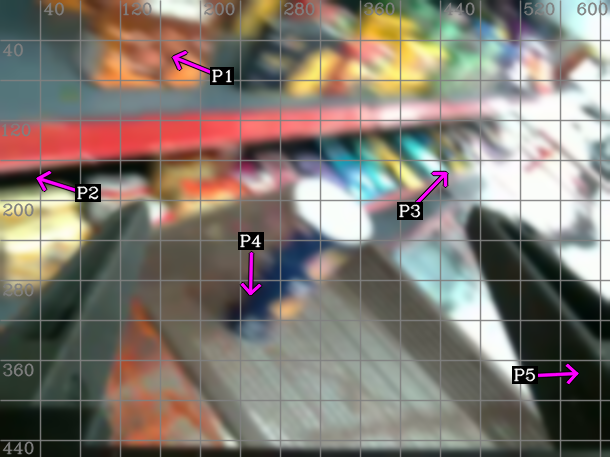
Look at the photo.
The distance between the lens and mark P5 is 8.1 centimetres.
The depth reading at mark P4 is 43.9 centimetres.
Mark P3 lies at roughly 151.2 centimetres from the camera.
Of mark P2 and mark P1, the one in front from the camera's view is mark P1.
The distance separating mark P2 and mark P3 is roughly 128.0 centimetres.
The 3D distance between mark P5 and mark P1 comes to 47.5 centimetres.
